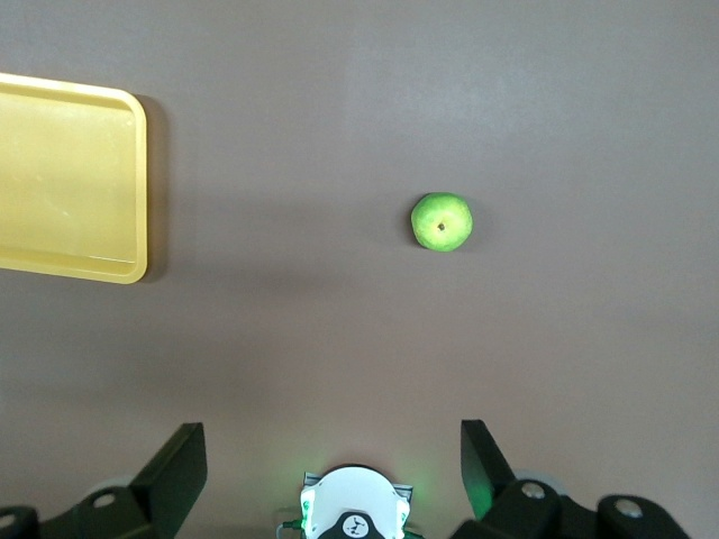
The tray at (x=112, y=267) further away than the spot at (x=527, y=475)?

No

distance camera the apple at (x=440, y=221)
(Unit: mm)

Roughly 547 millimetres

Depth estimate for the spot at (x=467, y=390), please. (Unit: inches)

Roughly 27.0 inches

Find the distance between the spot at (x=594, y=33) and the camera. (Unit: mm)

Roughly 536 millimetres

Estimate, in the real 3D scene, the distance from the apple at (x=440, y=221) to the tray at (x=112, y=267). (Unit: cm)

Roughly 47.2 centimetres

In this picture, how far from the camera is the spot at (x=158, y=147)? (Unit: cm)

Roughly 59.5 centimetres

